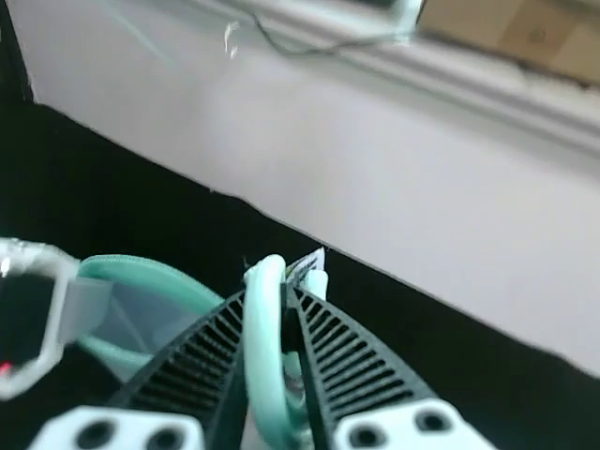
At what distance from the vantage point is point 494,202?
0.411m

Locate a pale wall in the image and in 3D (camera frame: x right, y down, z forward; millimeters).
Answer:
(422, 187), at (129, -32, 440)

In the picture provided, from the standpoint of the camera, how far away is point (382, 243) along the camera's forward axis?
0.510 meters

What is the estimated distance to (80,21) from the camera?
0.527 meters

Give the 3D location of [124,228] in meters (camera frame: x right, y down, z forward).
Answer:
(-0.223, 0.012, 0.547)

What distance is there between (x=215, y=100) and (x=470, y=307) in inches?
15.19

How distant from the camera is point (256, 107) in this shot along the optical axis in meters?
0.485

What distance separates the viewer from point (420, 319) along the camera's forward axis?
0.486 metres

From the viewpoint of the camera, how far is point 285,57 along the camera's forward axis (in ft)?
1.390

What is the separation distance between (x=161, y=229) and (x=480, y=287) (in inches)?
15.45

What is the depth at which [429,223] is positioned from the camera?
1.513ft

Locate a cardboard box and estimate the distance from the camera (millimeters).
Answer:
(525,33), 307 millimeters

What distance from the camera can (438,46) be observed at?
332 millimetres

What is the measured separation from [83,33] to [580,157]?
22.30 inches

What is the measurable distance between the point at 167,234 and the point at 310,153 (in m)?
0.214

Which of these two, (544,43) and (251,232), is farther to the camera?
(251,232)

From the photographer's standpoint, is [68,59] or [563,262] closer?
[563,262]

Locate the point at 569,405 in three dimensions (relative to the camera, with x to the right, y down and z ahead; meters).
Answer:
(0.274, 0.189, 0.428)
